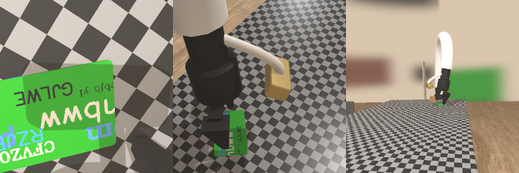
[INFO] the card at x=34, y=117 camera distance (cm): 12.2
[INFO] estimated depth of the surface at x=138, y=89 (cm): 13.9
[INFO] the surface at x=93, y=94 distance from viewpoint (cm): 12.9
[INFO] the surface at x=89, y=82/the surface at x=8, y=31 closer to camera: surface at x=8, y=31
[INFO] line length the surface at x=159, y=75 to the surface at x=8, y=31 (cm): 8.8
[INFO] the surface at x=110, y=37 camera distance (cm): 12.1
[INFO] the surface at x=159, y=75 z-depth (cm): 14.0
